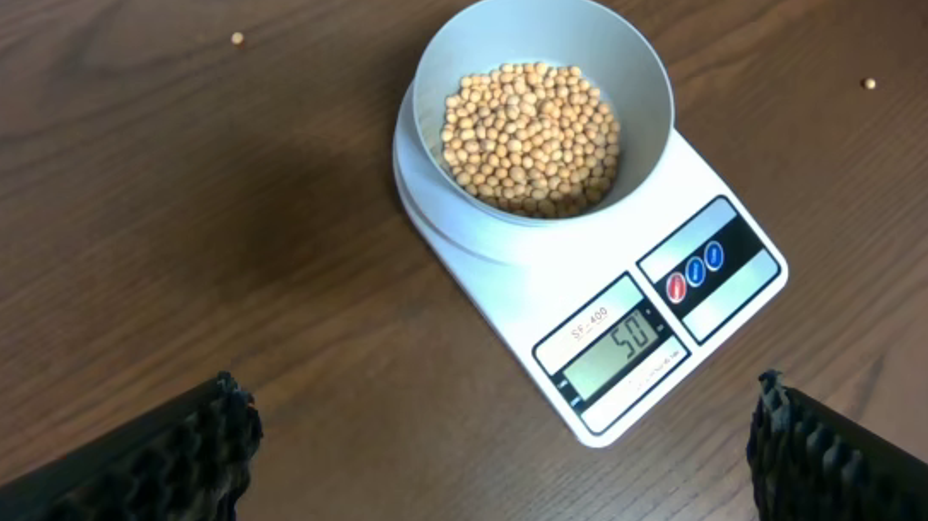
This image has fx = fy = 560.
1. teleop check: sideways distance from claw to the bowl @ column 547, row 26? Use centimeters. Round it.
2 centimeters right
2. How much lateral travel brings the tool tip in line with the white scale @ column 616, row 296? Use centimeters. Round it.
6 centimeters right
3. How far is it, along the gripper's heading, from the fingertips to the white scale @ column 616, row 296? Use centimeters. Round it.
17 centimeters
